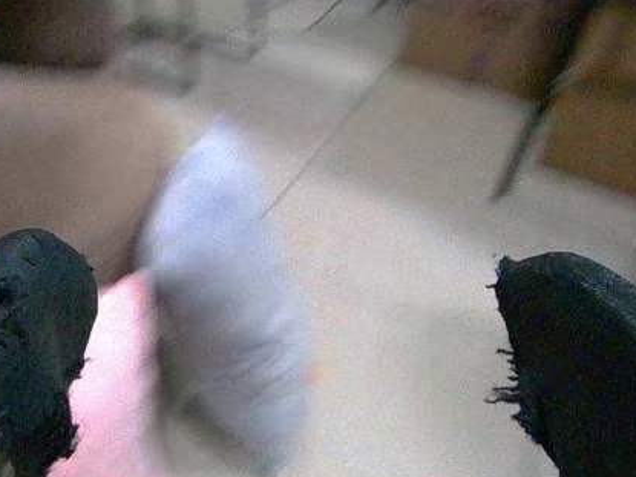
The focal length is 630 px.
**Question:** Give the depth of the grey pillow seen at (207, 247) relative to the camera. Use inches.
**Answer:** Its depth is about 24.2 inches.

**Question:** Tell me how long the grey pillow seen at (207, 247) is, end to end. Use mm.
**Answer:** 397 millimetres.

